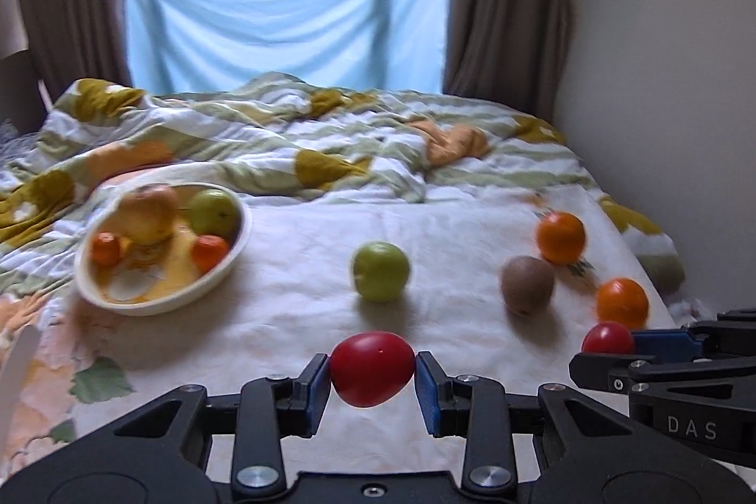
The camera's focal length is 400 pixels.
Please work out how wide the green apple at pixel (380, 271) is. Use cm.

roughly 5cm

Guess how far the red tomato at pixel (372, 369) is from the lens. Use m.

roughly 0.13m

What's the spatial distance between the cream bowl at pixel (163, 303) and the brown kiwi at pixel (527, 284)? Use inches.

roughly 12in

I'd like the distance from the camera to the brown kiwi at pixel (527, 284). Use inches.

roughly 13in

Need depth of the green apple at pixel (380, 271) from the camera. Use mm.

roughly 324mm

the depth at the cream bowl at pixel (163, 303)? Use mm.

roughly 290mm

